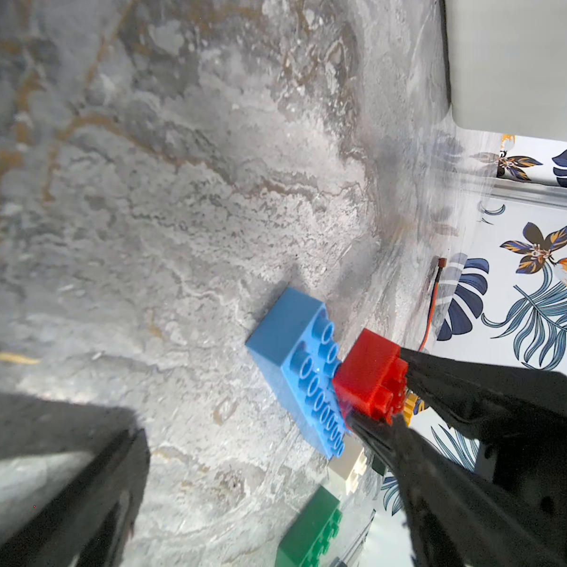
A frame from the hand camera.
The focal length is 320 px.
fingertips to the red lego brick @ (370, 379)	86 millimetres
fingers closest to the green brick @ (311, 534) or the blue brick @ (292, 345)	The blue brick
